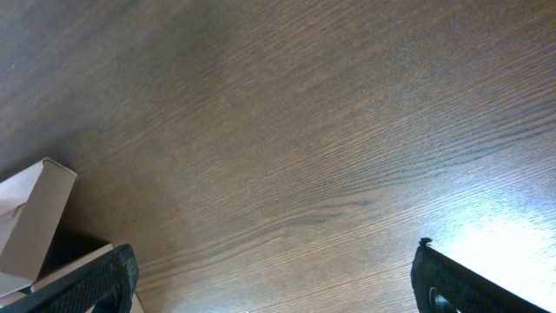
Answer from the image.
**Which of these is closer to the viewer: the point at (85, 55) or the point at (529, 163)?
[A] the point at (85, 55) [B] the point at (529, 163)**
[B]

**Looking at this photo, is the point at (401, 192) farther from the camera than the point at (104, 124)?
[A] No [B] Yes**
[A]

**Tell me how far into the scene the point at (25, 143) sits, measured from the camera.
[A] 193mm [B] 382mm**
[B]

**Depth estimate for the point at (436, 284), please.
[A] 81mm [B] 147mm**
[A]

